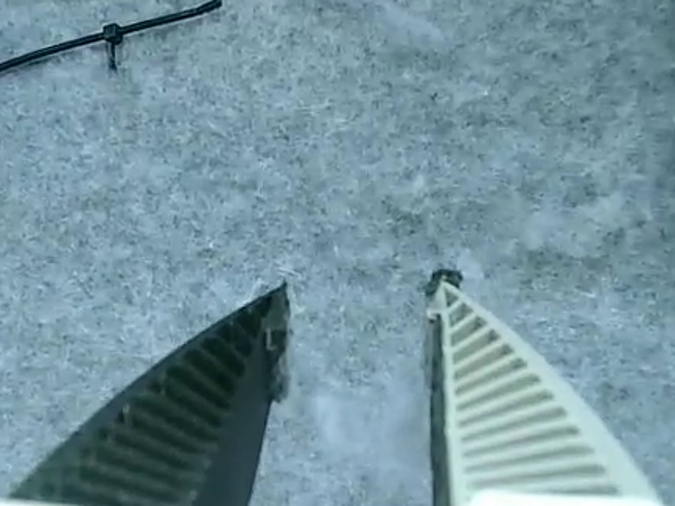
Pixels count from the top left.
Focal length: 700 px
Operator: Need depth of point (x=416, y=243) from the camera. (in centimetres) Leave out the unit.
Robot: 19.9
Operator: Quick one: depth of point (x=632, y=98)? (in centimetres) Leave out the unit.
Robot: 18.5
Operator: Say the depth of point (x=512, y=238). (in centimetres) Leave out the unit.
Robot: 19.5
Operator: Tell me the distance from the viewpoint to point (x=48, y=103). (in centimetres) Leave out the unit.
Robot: 20.8
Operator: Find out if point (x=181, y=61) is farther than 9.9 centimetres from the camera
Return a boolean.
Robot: true
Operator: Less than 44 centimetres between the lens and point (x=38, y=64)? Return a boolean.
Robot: true
